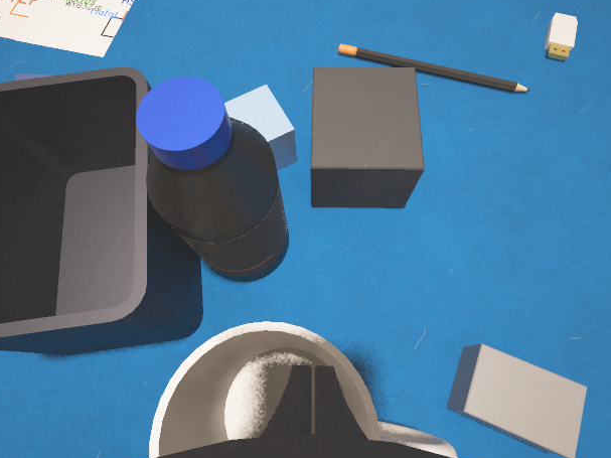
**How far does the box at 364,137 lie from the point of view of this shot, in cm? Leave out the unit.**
22.0

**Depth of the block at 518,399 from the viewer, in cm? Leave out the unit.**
19.7

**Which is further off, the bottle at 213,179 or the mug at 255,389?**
mug

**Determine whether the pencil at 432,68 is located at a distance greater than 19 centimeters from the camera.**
yes

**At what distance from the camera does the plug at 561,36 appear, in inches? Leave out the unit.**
11.9

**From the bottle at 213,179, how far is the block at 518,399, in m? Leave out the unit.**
0.182

